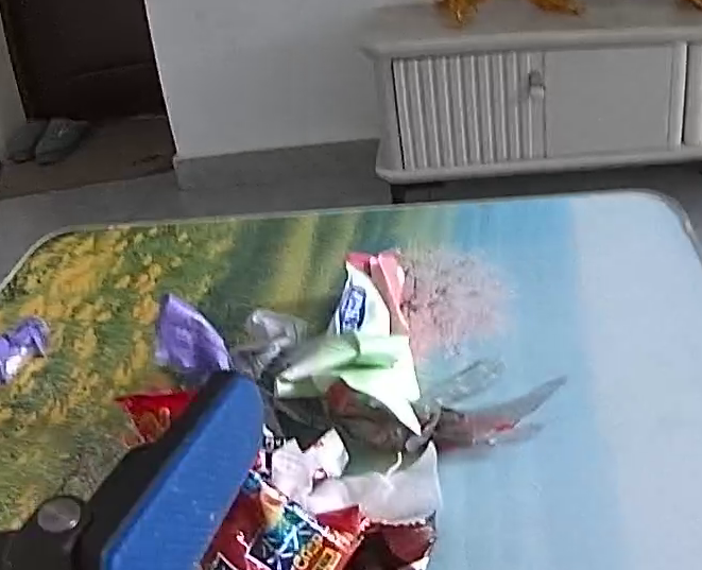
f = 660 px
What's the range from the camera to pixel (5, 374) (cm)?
About 41.8 cm.

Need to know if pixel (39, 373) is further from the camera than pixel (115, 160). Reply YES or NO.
NO.

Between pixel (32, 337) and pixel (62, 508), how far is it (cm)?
About 41.3 cm.

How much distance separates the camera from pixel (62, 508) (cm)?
About 8.2 cm.

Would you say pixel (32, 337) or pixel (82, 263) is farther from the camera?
Pixel (82, 263).

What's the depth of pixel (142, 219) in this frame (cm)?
About 166.4 cm.

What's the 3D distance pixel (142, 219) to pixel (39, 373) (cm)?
About 128.8 cm.

